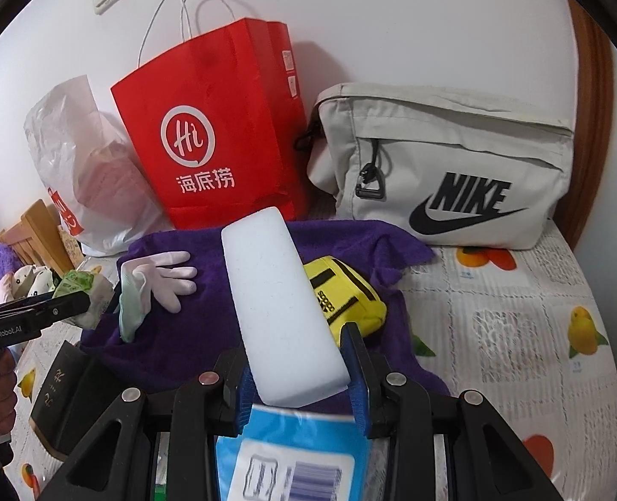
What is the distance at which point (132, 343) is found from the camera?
235mm

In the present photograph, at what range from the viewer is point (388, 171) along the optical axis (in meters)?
0.26

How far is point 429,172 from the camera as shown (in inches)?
9.26

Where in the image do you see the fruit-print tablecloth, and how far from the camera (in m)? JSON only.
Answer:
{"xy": [511, 313], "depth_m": 0.204}

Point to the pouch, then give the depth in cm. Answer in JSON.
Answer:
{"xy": [349, 296], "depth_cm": 21.5}

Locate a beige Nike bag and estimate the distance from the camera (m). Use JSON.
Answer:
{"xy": [447, 164], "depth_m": 0.226}

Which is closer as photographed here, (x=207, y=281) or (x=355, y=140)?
(x=355, y=140)

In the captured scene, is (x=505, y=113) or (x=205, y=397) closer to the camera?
(x=205, y=397)

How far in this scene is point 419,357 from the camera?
0.20 metres

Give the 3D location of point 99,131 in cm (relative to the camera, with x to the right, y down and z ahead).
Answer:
(-32.5, -19.4, 28.3)

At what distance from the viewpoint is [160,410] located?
5.8 cm

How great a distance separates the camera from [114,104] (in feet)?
1.17

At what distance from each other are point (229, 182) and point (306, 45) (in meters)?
0.23

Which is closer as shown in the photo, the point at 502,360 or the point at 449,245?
the point at 502,360

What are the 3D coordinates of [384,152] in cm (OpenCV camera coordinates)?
(7.8, -10.1, 24.9)

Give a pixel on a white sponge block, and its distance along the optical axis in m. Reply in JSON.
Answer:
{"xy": [280, 305], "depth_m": 0.094}

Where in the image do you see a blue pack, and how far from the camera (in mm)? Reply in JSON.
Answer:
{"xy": [289, 471], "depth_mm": 101}

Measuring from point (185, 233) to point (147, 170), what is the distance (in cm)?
12.2

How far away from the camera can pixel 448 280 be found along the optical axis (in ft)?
0.82

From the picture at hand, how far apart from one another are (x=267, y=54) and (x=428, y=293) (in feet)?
1.00

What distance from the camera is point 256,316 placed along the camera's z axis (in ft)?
0.30

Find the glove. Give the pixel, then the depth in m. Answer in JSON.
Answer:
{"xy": [165, 277], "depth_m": 0.282}

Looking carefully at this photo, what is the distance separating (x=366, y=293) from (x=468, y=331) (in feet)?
0.36
